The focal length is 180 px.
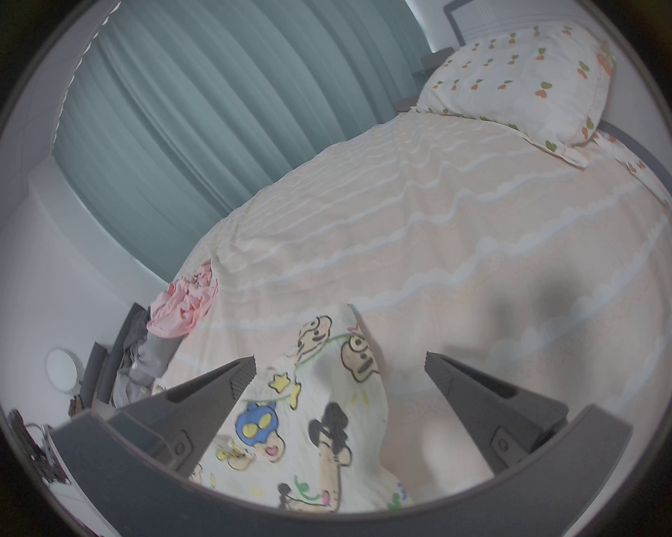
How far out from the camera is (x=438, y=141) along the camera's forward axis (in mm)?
288

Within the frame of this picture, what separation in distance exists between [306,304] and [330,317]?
56mm

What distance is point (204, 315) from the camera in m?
0.342

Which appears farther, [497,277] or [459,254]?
[459,254]

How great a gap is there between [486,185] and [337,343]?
23.9 centimetres

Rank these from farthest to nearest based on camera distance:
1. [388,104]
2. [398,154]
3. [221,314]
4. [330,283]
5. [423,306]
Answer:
[388,104] > [398,154] > [221,314] > [330,283] > [423,306]

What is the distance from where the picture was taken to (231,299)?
289mm

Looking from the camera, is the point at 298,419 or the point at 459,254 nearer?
the point at 298,419

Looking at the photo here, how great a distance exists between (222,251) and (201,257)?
319 mm

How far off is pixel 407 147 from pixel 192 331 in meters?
0.634

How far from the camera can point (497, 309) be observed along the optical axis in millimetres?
100

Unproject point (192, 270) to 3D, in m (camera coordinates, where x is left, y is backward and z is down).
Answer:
(0.656, -0.697, 0.007)

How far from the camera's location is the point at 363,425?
83mm

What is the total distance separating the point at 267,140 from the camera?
923mm

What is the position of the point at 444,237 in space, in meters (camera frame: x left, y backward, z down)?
(-0.106, -0.161, -0.030)

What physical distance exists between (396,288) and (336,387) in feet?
0.320

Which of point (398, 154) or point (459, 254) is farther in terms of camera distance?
point (398, 154)

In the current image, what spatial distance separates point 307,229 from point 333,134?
0.948 meters

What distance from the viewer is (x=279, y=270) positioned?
0.282m

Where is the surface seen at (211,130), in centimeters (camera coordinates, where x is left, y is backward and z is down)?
(78.6, -82.4, -87.1)

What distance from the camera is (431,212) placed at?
0.191 m

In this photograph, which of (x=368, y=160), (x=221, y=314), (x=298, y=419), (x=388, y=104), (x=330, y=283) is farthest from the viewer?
(x=388, y=104)

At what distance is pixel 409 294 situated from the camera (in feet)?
0.485
